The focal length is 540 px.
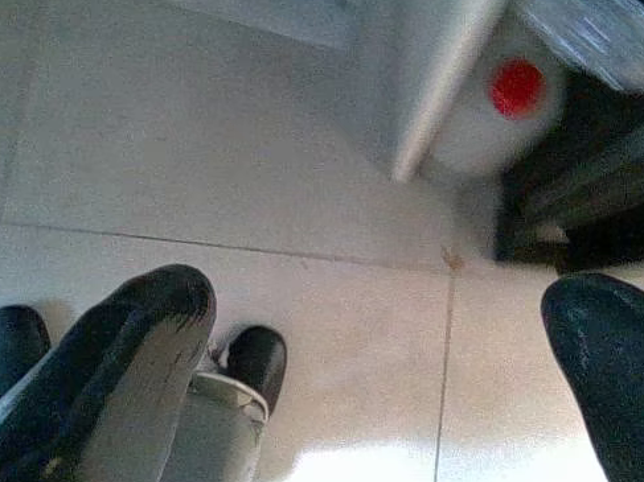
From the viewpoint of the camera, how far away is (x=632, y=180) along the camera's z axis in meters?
0.381

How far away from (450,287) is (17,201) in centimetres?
55.8

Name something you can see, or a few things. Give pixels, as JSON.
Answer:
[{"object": "pale tiled floor", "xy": [217, 167]}]

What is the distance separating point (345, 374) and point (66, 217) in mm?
401

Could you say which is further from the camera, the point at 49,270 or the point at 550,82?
the point at 49,270

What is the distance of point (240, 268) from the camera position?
2.199ft

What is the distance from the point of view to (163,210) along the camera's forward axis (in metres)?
0.672

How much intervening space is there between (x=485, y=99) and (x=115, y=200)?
45.7cm

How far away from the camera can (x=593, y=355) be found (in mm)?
86

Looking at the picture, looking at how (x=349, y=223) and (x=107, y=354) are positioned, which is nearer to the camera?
(x=107, y=354)

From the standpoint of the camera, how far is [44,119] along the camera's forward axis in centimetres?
68.2

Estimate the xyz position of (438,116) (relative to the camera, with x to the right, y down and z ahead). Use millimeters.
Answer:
(101, -107, 458)

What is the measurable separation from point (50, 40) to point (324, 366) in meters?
0.552

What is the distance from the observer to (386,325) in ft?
2.220

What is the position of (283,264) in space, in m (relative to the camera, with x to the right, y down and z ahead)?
(-0.048, 0.031, 0.675)

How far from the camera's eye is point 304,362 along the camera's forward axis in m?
0.665

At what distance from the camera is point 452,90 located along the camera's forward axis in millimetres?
400

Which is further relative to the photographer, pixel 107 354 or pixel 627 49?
pixel 627 49
